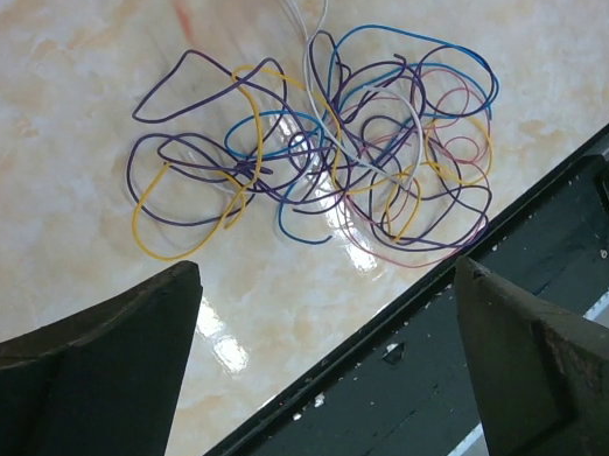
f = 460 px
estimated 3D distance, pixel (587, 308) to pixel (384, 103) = 0.275 m.
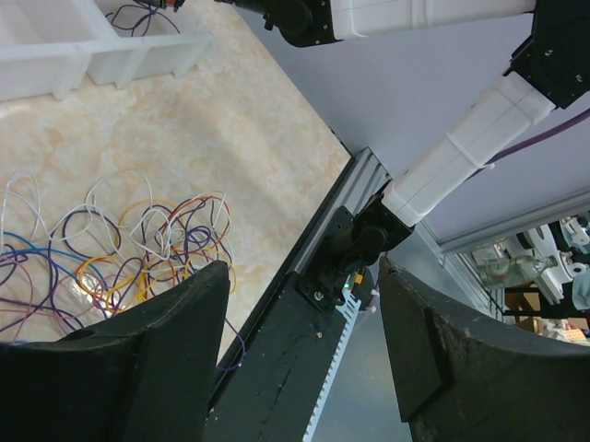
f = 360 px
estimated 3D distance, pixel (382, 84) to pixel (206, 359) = 0.672 m.
